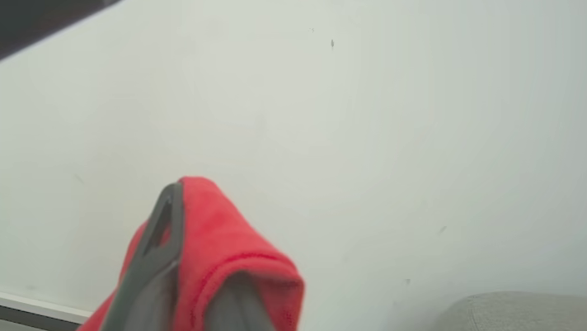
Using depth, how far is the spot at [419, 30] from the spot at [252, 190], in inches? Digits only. 11.5
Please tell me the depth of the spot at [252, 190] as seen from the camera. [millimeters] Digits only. 594
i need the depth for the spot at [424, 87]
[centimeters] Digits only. 54.1
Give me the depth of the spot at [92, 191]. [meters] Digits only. 0.615
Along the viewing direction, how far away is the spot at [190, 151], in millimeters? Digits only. 584
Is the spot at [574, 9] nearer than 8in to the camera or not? Nope
